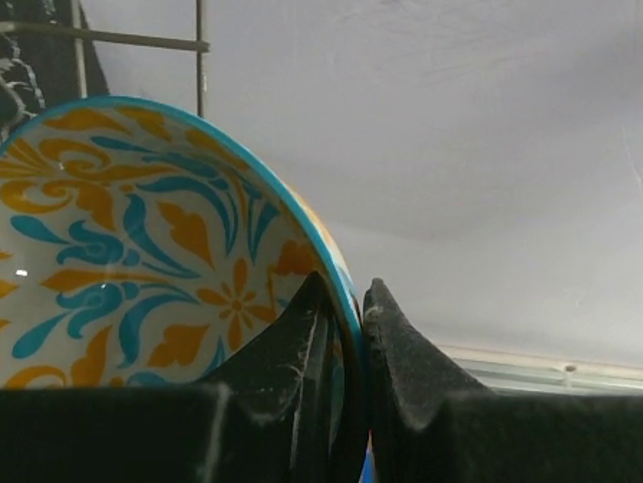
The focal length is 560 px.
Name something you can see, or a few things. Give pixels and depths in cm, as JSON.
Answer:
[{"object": "orange-and-blue floral ceramic bowl", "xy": [124, 236], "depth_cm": 17.3}]

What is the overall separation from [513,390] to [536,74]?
1.287ft

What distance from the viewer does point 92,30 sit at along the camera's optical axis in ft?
1.089

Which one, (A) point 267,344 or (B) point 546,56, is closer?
(A) point 267,344

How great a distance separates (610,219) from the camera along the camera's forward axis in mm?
462

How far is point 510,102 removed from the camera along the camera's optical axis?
38.6 cm

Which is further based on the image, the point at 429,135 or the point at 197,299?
the point at 429,135

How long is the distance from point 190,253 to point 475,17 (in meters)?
0.261

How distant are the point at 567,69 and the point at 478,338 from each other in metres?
0.347

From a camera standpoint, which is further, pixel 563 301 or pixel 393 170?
pixel 563 301

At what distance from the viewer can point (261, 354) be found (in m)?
0.091

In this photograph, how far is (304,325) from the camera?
0.104 m

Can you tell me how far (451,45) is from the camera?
35.7 centimetres

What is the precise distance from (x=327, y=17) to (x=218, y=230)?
0.236 meters

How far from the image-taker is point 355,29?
35.7cm

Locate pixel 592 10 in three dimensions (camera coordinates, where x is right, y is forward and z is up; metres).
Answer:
(0.166, 0.327, 0.142)

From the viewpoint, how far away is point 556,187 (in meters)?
0.442

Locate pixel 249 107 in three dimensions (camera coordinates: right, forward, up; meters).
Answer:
(-0.053, 0.415, 0.099)
